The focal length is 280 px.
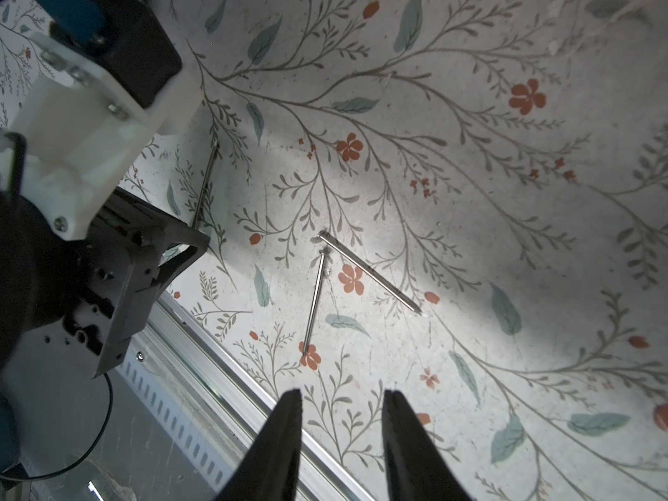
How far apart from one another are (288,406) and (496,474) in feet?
0.468

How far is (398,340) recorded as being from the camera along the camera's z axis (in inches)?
6.59

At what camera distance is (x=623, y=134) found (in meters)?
0.110

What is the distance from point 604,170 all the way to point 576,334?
7.0 cm

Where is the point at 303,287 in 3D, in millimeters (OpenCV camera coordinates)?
(-20, 23, 193)

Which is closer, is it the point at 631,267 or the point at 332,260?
the point at 631,267

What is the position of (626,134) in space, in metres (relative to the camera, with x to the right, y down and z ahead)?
(0.121, -0.045, 0.110)

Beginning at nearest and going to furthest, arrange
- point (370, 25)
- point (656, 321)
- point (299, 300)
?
point (656, 321) < point (370, 25) < point (299, 300)

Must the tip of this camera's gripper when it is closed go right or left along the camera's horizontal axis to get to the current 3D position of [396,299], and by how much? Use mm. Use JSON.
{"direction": "right", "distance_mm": 33}

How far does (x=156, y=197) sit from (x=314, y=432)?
8.66 inches

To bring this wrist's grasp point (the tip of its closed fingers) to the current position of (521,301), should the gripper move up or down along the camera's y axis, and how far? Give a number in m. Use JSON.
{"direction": "up", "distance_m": 0.025}

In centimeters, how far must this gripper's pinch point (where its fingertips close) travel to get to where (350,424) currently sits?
11.3

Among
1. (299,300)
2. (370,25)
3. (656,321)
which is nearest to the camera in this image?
(656,321)

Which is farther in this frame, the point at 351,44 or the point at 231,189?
the point at 231,189

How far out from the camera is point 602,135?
0.372 ft

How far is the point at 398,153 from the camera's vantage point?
0.152 m

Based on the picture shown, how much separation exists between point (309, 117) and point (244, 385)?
19.6cm

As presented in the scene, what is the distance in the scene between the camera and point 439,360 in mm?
158

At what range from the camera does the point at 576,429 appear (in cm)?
13.3

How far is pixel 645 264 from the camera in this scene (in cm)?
11.3

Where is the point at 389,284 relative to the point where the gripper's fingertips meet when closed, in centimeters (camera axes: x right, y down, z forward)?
(2.8, -3.0, 6.9)

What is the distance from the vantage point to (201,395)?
0.257 metres

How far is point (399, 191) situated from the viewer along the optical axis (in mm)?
155

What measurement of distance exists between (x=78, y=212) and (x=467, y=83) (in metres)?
0.183

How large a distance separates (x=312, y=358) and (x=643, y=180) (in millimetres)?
194

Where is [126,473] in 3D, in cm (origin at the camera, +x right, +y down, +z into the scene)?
(-23.5, 23.7, 33.3)

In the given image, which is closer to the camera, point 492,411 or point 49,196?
point 49,196
